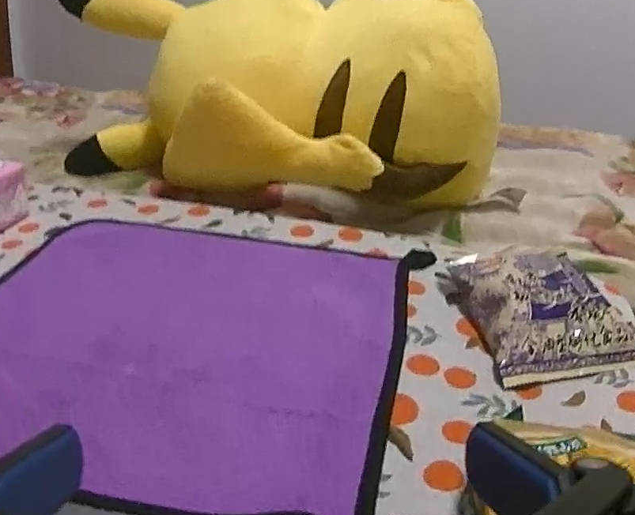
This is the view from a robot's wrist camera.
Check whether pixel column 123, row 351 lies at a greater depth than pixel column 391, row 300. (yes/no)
no
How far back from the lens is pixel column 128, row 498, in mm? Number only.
244
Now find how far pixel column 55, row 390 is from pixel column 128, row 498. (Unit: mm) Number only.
93
